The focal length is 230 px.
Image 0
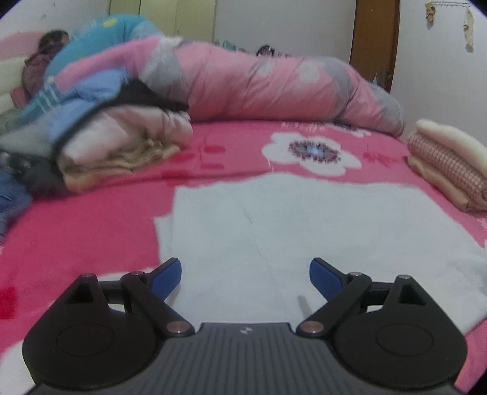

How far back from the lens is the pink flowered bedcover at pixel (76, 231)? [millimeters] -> about 209 mm
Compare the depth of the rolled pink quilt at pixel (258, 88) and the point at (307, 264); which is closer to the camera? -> the point at (307, 264)
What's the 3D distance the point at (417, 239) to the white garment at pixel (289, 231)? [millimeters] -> about 191 mm
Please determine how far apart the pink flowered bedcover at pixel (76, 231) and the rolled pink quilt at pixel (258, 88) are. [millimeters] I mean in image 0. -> about 569 mm
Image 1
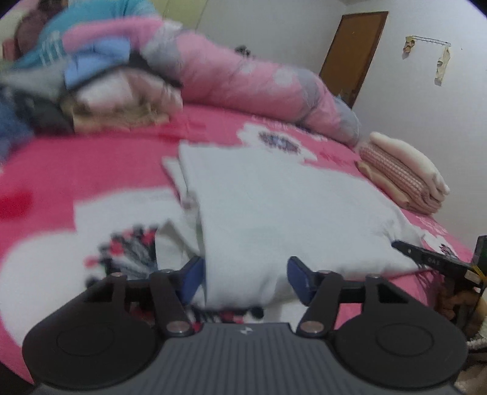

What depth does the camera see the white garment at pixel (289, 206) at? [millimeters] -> about 262 mm
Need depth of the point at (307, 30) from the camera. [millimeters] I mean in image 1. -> about 2108 mm
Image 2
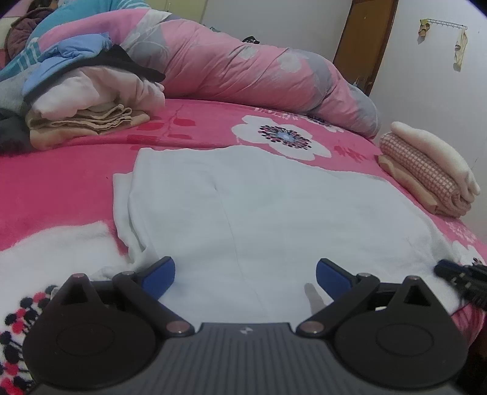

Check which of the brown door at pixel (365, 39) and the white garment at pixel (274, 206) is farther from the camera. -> the brown door
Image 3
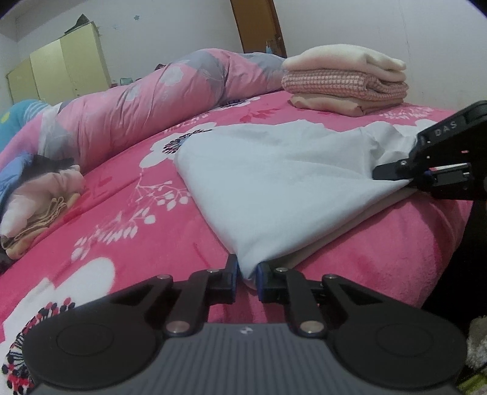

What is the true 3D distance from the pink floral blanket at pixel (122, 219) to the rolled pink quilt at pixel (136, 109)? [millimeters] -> about 490 mm
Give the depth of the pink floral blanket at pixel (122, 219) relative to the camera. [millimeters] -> about 279 mm
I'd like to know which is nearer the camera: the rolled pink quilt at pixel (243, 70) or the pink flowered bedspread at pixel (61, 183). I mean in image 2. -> the pink flowered bedspread
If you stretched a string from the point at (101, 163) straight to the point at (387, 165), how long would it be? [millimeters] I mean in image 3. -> about 729 mm
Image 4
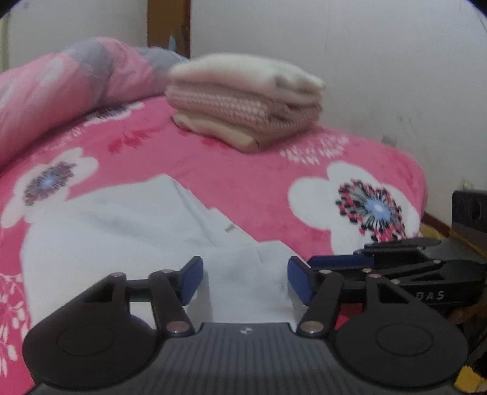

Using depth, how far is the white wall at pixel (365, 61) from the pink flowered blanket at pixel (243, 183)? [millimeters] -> about 1096 mm
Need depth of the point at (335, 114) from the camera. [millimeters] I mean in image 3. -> about 485 mm
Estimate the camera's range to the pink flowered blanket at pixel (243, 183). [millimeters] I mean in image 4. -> about 322 mm
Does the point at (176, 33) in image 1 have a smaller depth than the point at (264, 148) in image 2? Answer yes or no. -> no
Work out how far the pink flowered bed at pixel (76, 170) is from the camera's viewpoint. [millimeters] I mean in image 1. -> about 211 mm
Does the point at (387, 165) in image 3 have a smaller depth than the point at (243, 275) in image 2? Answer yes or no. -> no
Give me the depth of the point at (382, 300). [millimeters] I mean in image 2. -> about 79 mm
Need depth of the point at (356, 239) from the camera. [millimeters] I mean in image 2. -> about 217 mm
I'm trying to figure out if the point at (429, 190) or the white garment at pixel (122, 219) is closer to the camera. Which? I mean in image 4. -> the white garment at pixel (122, 219)
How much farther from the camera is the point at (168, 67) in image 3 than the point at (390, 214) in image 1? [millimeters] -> 305 mm
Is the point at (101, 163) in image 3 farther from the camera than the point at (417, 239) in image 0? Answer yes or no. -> yes
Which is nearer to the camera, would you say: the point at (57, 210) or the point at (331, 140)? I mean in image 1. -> the point at (57, 210)
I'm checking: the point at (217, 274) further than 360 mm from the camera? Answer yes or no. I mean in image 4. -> no
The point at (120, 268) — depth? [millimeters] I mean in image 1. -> about 134 mm
